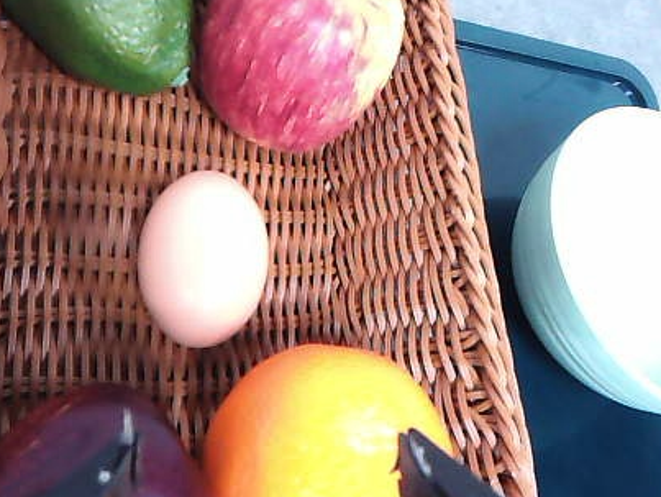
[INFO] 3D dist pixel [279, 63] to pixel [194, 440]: 13.2 centimetres
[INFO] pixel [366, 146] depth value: 30.8 centimetres
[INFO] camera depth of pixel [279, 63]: 25.2 centimetres
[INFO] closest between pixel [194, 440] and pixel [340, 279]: pixel [194, 440]
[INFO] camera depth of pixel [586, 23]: 46.0 centimetres
